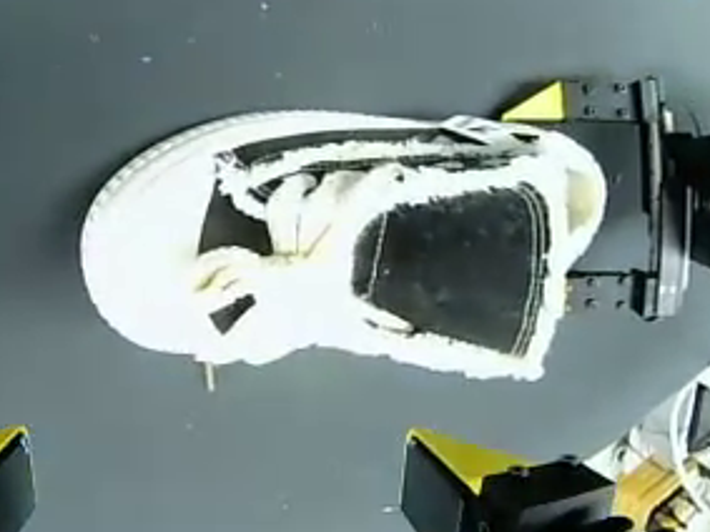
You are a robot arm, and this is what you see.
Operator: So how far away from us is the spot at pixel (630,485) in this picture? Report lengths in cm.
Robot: 183.8
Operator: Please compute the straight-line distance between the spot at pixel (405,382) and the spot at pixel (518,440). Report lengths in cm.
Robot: 12.9
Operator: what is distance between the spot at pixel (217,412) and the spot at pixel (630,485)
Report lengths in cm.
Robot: 216.2
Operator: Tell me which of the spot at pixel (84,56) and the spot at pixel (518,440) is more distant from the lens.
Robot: spot at pixel (518,440)
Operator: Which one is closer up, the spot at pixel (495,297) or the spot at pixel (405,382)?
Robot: spot at pixel (495,297)
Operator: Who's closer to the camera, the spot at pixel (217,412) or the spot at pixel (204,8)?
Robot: spot at pixel (204,8)
